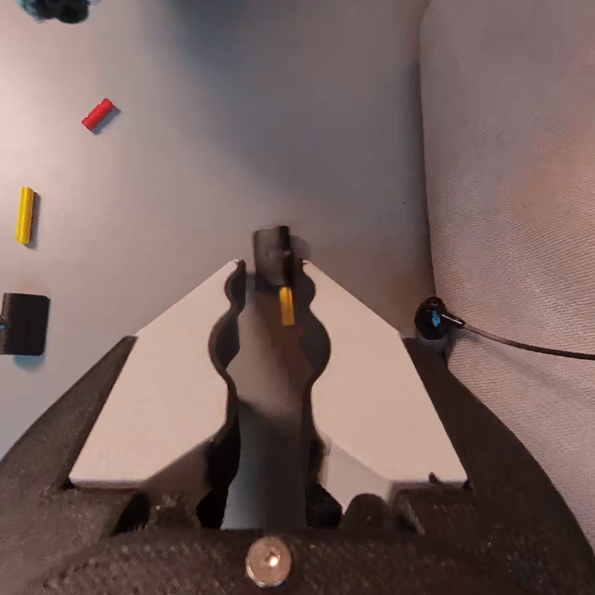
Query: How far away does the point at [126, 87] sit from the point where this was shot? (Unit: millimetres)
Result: 164 millimetres or so.
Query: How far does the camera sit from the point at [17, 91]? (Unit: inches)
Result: It's roughly 6.3 inches from the lens.
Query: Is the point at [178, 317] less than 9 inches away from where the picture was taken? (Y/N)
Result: Y
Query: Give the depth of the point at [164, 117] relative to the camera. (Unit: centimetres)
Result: The camera is 16.3 centimetres from the point at [164, 117].
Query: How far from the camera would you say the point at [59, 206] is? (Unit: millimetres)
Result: 154 millimetres from the camera.
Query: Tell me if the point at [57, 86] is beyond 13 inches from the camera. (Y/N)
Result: N
